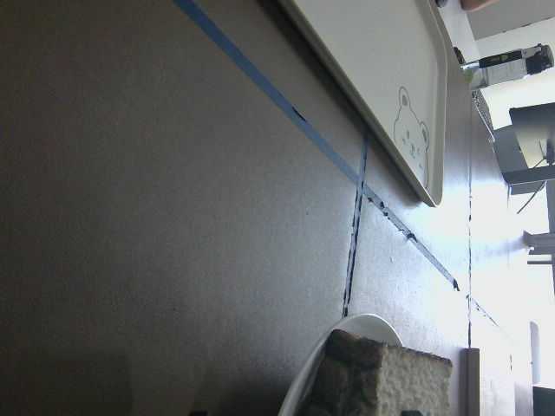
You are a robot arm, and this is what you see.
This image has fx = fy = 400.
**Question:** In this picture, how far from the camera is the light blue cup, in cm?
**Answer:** not in the image

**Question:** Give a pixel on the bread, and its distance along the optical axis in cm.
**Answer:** (390, 382), 20.0 cm

